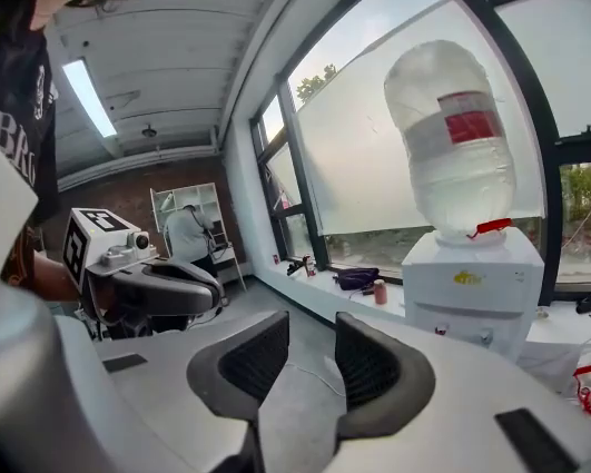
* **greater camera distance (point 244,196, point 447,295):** Point 244,196
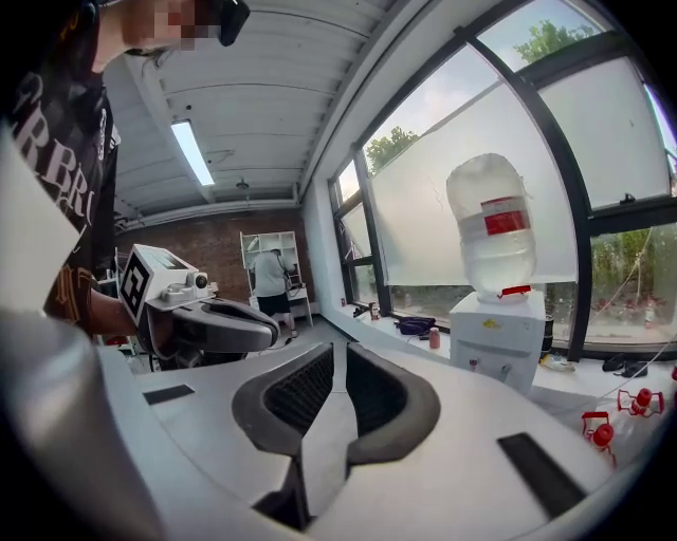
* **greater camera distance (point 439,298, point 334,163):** Point 334,163
